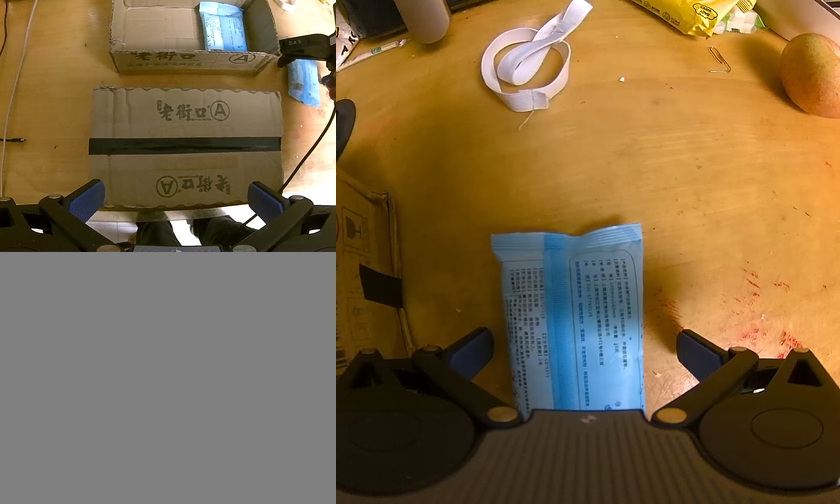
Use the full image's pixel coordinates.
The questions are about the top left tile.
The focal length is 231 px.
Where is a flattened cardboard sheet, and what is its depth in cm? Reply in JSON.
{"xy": [187, 146], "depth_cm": 23.6}
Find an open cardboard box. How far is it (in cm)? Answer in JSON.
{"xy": [193, 22], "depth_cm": 34.2}
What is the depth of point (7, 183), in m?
0.278
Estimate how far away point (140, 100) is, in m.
0.237
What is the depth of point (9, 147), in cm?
28.6
